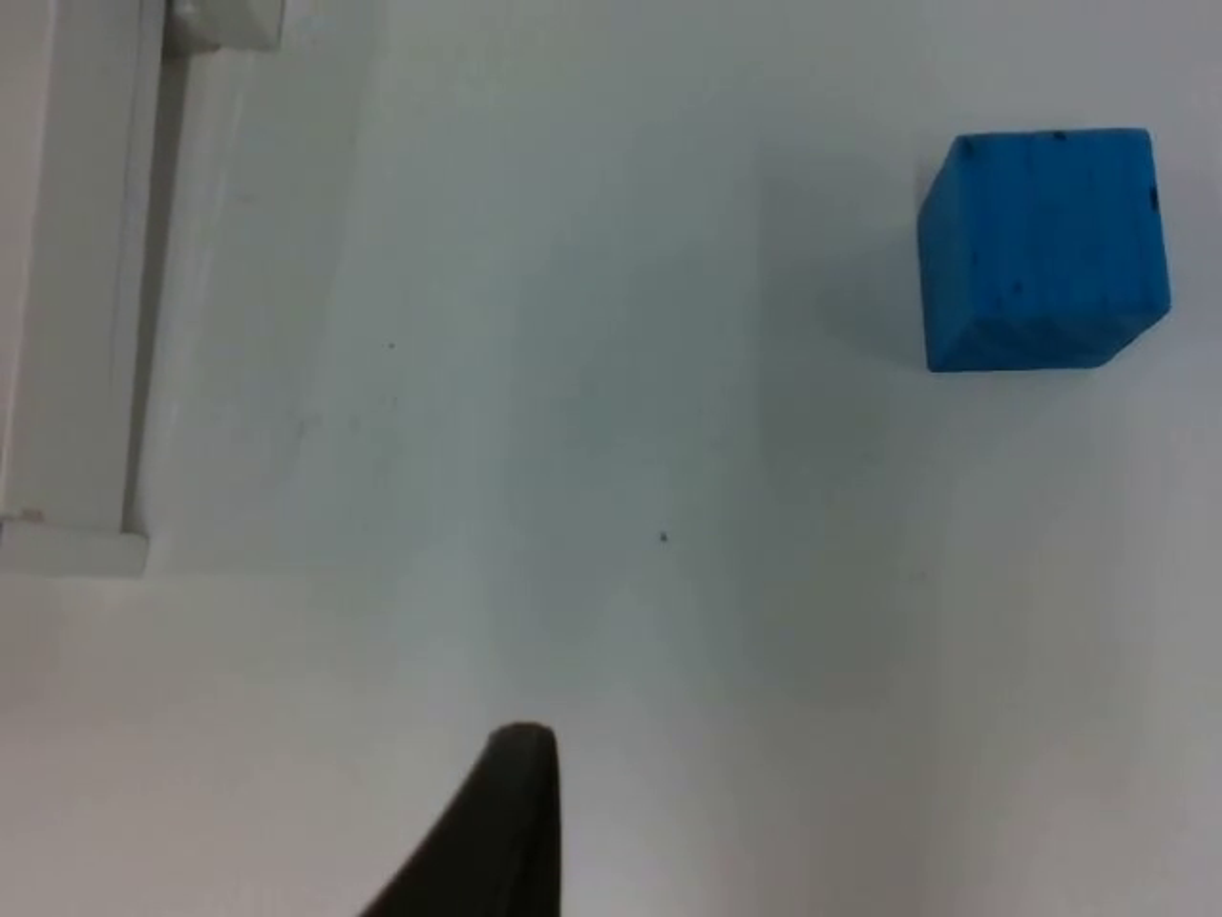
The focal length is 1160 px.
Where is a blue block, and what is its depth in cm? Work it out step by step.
Location: (1041, 224)
Edges: (921, 255), (1164, 246)
Span in pixels = sqrt((1164 - 921)**2 + (255 - 246)**2) = 243 px
Actual span ~ 6.4 cm
Depth = focal length * actual span / span in pixels = 1160 * 6.4 / 243 = 30.6 cm
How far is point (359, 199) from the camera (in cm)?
36.3
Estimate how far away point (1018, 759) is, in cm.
31.5
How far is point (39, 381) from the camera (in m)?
0.30
